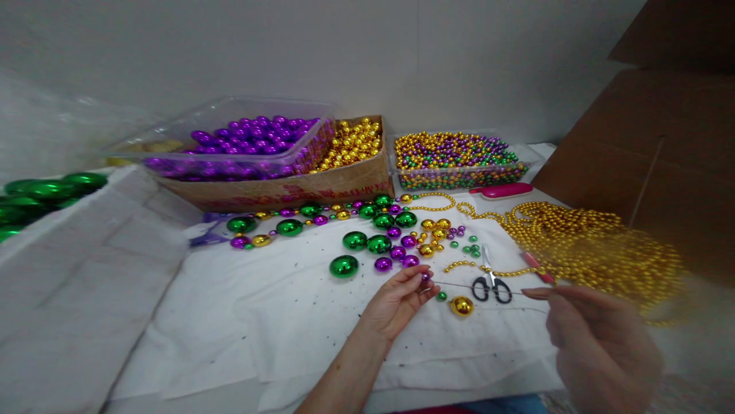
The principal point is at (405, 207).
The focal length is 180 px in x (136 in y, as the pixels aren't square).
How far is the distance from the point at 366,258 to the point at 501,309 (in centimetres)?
28.8

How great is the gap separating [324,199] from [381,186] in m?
0.169

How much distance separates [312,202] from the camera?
525 millimetres

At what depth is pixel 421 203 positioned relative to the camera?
1.840 ft

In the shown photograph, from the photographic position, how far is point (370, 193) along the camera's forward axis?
1.710ft

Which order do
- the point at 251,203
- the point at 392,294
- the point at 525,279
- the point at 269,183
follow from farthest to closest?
the point at 251,203 → the point at 269,183 → the point at 525,279 → the point at 392,294

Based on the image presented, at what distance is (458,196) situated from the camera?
0.587m

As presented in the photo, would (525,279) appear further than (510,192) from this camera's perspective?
No

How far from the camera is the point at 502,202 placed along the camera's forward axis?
0.545m

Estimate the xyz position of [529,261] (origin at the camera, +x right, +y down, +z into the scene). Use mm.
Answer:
(259, 150, 386)

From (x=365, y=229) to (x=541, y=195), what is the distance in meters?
0.531

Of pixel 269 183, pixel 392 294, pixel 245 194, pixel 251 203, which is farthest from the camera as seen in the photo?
pixel 251 203

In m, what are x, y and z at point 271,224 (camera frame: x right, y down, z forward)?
(-0.378, 0.065, 0.517)

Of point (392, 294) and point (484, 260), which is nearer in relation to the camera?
point (392, 294)

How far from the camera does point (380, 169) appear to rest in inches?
18.16

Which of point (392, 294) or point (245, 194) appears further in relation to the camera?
point (245, 194)

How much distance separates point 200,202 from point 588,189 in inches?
39.98

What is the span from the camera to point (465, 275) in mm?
377

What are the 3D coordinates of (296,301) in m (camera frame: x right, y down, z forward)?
(-0.208, 0.238, 0.349)

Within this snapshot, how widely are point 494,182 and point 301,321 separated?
661 mm

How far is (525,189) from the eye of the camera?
0.576m

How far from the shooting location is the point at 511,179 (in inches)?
23.07

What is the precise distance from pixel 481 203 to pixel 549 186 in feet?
0.693
